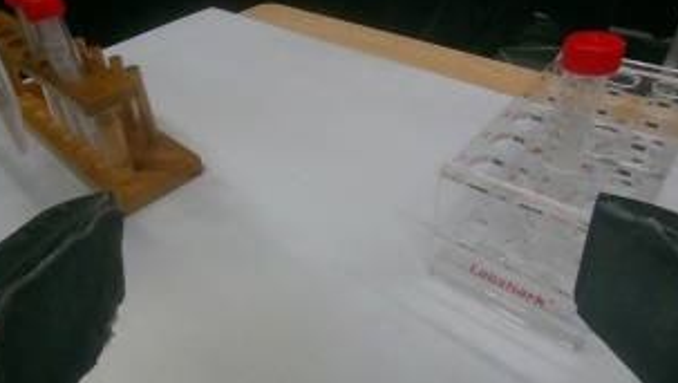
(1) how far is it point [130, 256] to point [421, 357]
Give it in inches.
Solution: 7.0 inches
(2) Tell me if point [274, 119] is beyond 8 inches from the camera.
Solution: yes
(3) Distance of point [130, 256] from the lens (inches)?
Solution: 11.3 inches
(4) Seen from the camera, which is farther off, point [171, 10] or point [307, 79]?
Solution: point [171, 10]
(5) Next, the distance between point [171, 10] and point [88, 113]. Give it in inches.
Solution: 45.2 inches
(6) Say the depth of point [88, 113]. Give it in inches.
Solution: 10.3 inches
